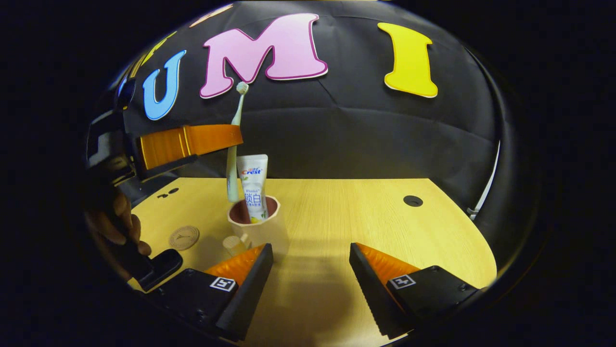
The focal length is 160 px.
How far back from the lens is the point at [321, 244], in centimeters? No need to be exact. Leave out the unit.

23

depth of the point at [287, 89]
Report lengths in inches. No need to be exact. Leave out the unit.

13

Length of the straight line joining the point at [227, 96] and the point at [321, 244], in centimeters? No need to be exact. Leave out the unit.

45

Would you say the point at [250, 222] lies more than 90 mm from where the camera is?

Yes.

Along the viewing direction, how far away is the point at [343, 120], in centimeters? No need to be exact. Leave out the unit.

36

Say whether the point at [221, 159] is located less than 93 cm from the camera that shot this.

Yes.

